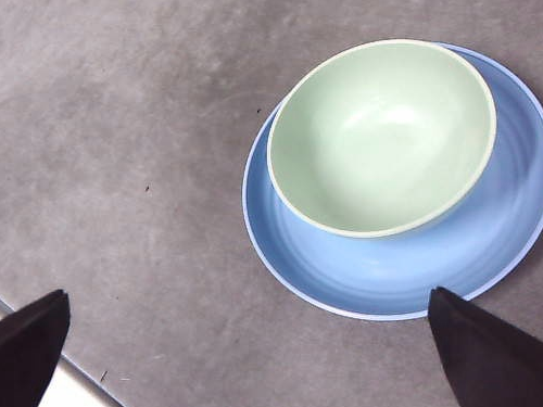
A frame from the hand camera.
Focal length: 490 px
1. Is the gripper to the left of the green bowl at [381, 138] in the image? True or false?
True.
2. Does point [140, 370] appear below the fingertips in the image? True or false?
True.
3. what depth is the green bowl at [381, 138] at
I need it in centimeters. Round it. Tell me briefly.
Around 36 centimeters.
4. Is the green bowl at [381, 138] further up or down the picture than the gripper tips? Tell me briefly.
The green bowl at [381, 138] is further up in the picture.
